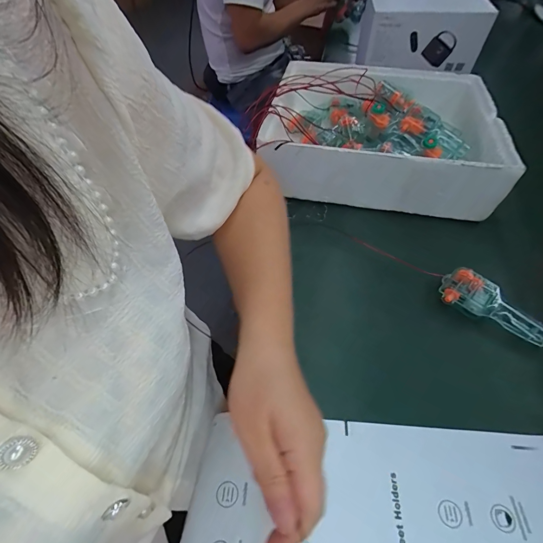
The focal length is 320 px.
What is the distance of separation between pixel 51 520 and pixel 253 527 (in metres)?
0.172

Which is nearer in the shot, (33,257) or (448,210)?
(33,257)

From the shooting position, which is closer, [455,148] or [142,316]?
[142,316]

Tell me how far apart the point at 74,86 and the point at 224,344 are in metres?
0.435

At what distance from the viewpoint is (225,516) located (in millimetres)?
282

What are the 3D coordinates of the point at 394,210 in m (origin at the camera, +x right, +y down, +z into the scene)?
(0.201, -0.099, 0.519)

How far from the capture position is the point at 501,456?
31.0 cm

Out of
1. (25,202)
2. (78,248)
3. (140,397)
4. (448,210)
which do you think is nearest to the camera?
(25,202)

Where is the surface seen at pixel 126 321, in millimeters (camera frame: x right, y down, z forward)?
(-96, 33, 211)

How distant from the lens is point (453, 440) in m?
0.319

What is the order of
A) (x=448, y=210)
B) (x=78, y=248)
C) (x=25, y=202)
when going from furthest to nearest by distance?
(x=448, y=210), (x=78, y=248), (x=25, y=202)

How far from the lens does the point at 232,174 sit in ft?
0.987

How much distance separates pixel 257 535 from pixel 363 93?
62.9 centimetres

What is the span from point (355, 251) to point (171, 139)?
0.313 metres

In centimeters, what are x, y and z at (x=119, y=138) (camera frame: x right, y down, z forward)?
(-8.8, -7.7, 18.5)

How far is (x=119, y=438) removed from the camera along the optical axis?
206 mm

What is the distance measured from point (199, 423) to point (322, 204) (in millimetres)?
369

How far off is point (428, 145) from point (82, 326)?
0.532 meters

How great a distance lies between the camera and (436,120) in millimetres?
524

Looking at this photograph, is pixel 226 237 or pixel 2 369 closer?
pixel 2 369

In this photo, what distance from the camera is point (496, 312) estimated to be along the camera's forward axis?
0.390 meters

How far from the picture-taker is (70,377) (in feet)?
0.623

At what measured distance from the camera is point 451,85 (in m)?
0.618
